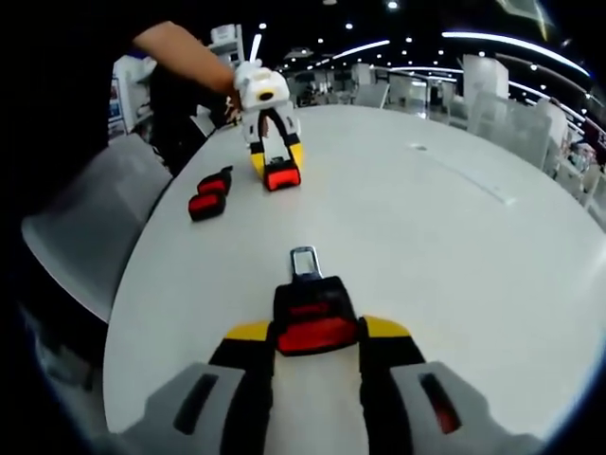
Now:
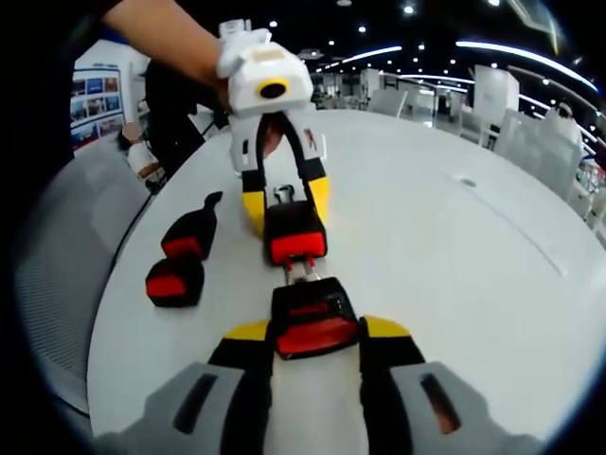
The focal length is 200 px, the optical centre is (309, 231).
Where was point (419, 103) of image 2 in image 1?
[412, 95]
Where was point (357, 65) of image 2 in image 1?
[347, 61]
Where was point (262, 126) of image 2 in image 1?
[261, 117]
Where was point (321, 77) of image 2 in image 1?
[312, 74]
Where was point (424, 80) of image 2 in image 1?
[415, 71]
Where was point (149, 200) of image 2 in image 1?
[170, 180]
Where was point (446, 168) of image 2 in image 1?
[407, 141]
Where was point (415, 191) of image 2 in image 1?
[371, 154]
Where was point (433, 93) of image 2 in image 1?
[425, 84]
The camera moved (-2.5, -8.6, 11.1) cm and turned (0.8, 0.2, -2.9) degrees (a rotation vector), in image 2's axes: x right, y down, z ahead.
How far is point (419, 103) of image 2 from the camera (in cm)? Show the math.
Same point in image 1: (412, 95)
Lens distortion: too large to triangulate
Estimated depth ~ 421.8 cm
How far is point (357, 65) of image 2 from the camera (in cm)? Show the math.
Same point in image 1: (347, 61)
Lens distortion: too large to triangulate
Estimated depth ~ 451.8 cm
